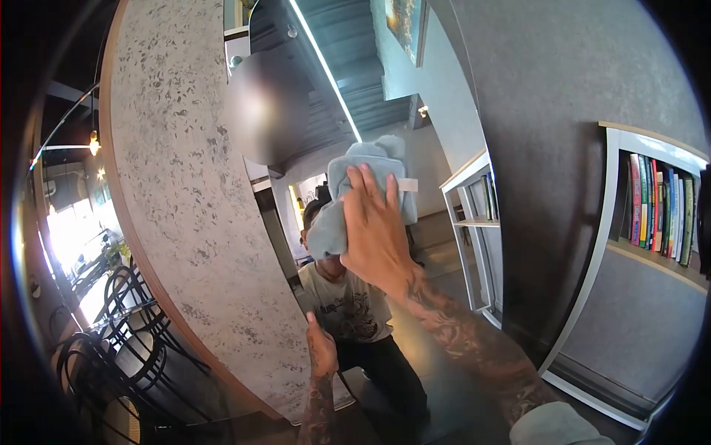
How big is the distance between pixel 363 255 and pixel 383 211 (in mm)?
68

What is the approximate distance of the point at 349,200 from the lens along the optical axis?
11.80 inches

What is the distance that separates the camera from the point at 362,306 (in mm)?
803

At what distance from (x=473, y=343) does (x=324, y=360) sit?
0.261 metres

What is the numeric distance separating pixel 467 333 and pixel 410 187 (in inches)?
8.80

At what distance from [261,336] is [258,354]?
0.074 m

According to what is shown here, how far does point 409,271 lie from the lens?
0.293 metres

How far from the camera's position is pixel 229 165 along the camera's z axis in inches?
15.48

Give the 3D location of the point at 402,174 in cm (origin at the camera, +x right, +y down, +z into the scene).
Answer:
(5.0, -7.1, 33.2)

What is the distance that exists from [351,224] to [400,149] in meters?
0.143

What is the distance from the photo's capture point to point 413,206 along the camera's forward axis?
1.159 ft

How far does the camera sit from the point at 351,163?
346mm

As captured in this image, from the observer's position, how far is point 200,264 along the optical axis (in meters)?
0.400

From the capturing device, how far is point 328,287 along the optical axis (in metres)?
0.783

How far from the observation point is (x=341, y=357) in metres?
0.943

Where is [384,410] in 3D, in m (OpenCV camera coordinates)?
(0.067, 0.807, 0.728)

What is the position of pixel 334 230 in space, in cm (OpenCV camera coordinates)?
(-4.3, 1.0, 28.8)
